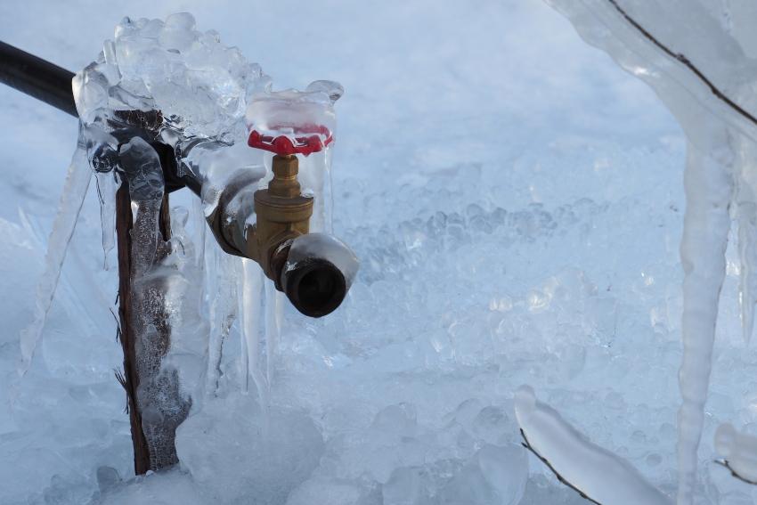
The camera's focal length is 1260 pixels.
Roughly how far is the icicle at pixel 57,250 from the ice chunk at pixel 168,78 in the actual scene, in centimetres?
Looks like 14.3 cm.

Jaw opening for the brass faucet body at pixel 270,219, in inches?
It's about 2.0 in across.

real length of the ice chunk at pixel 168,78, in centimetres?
Estimated 12.6 cm.

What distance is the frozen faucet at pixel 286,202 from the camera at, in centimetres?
78.5 cm.

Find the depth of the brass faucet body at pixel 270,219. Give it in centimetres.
Estimated at 78.5 cm.

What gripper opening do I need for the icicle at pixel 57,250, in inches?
It measures about 0.5 in.

